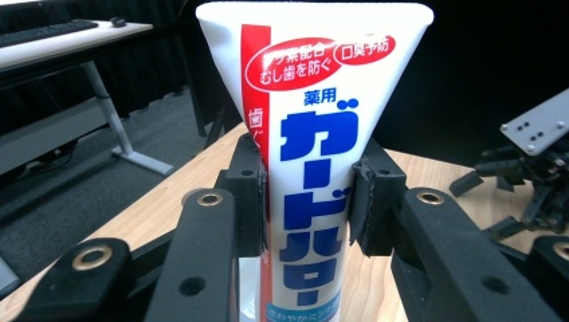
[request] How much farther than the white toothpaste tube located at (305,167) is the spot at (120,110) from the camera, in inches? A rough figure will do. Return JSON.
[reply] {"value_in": 79}
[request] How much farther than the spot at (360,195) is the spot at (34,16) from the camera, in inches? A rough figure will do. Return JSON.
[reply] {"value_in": 53}
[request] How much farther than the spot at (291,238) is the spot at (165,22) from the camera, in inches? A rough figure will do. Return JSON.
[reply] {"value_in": 83}
